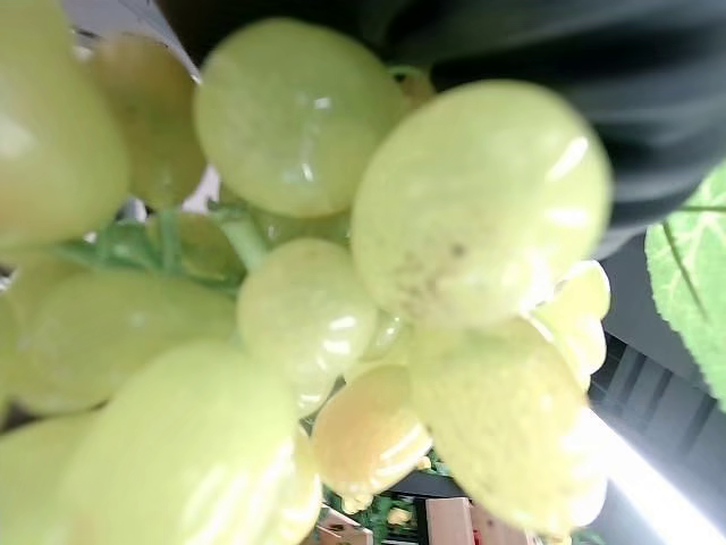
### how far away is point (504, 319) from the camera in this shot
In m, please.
0.067 m

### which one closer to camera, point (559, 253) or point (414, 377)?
point (559, 253)

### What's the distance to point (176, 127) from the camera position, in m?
0.071 m

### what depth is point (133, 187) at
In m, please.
0.072 m

